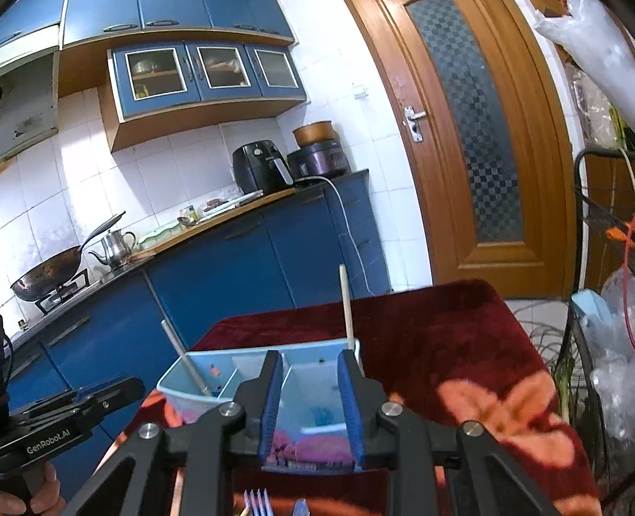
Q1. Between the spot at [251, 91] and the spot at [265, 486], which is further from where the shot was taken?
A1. the spot at [251, 91]

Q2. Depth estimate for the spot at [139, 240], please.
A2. approx. 1.023 m

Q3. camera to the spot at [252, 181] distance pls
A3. approx. 1.215 m

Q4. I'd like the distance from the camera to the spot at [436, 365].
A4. approx. 0.285 m

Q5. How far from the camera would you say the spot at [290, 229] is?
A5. approx. 1.087 m

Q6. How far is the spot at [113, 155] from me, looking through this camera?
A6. approx. 0.952 m

